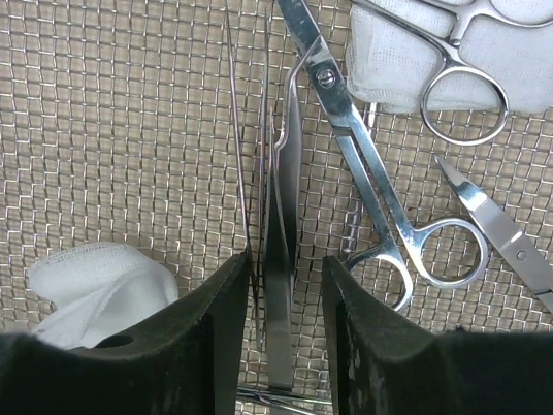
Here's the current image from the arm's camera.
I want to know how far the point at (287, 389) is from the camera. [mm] 168 mm
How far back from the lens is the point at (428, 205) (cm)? 14.2 cm
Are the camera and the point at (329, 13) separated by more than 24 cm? no
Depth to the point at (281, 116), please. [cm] 13.9 cm
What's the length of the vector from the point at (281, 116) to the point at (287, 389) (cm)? 11.2 cm
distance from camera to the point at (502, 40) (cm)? 12.0 cm
